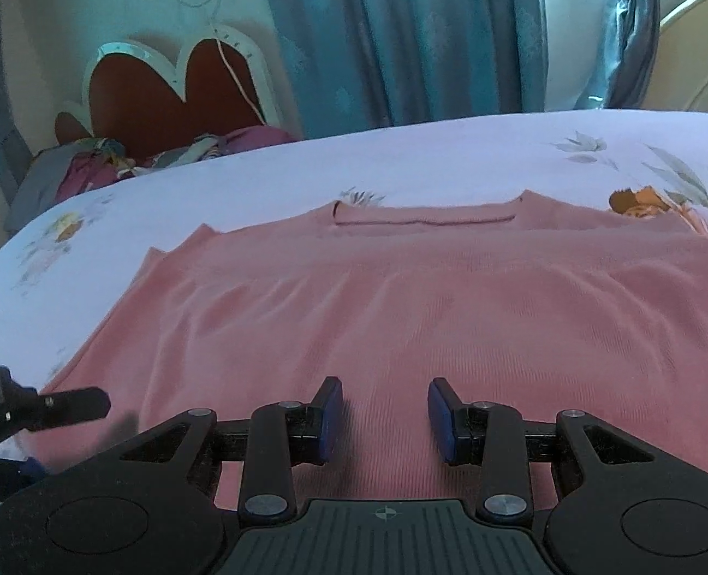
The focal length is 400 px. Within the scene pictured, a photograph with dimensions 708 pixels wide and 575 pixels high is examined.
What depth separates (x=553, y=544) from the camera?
44mm

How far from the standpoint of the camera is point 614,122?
14.70 inches

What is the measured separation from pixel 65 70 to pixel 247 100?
1201 millimetres

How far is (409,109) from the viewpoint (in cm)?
124.2

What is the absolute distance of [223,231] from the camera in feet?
1.304

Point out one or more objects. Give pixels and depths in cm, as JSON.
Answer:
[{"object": "flowered bed sheet", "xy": [441, 152], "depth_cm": 40.9}]

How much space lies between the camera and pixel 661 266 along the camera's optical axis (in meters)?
0.219

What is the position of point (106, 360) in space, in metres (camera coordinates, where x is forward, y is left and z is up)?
(0.285, 0.203, -0.059)

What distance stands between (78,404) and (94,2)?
2026 millimetres

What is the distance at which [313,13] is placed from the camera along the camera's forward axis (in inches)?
42.47

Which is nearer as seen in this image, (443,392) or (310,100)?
(443,392)

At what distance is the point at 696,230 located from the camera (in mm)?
237

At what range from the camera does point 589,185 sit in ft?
1.008

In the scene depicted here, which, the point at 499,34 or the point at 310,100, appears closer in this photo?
the point at 499,34

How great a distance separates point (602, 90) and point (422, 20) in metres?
0.591

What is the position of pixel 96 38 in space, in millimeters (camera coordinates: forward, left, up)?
(1352, 1229, 1147)

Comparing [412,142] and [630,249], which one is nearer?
[630,249]

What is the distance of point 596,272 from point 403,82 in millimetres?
1152
